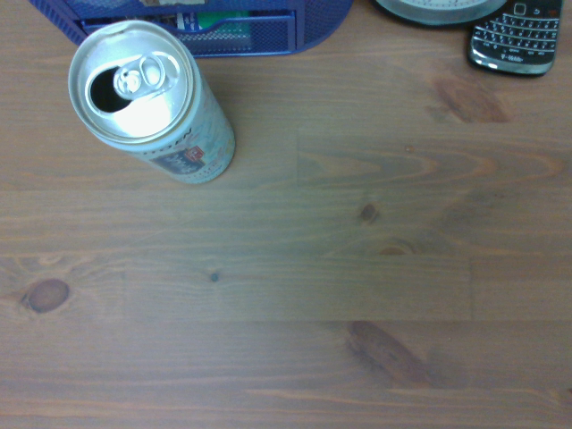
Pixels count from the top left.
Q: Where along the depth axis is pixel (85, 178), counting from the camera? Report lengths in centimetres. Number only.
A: 38.2
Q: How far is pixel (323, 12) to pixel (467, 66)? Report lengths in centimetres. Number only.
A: 11.5
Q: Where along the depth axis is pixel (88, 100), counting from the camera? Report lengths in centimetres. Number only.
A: 23.5
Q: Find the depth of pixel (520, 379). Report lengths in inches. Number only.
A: 14.6
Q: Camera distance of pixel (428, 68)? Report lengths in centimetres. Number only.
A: 38.3
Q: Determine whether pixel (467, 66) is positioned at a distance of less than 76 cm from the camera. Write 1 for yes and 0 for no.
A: 1
